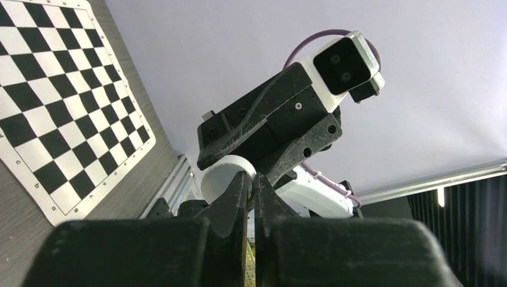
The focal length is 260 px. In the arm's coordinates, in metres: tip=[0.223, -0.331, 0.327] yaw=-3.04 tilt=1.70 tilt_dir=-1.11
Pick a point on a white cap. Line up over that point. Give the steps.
White cap: pixel (220, 173)
Spot straight below the gripper: (209, 187)
Error right in the image ~ -0.009 m, ignoring height (the point only appears right of the landing spot because of the viewpoint)
Error up in the image ~ -0.003 m
Image right, in the arm's axes = (cos(yaw), sin(yaw)) = (cos(-3.04), sin(-3.04)) = (-0.995, -0.101)
Image up, in the arm's axes = (-sin(yaw), cos(yaw)) = (0.101, -0.995)
Move = error right * image right + error up * image up = -0.009 * (-0.995, -0.101) + (-0.003) * (0.101, -0.995) = (0.009, 0.004) m
Target = tip + move = (0.223, -0.331) + (0.009, 0.004) = (0.232, -0.327) m
Distance to move = sqrt(0.009**2 + 0.004**2) = 0.010 m
Lined up to begin with (within 0.02 m)? 0.010 < 0.02, so yes
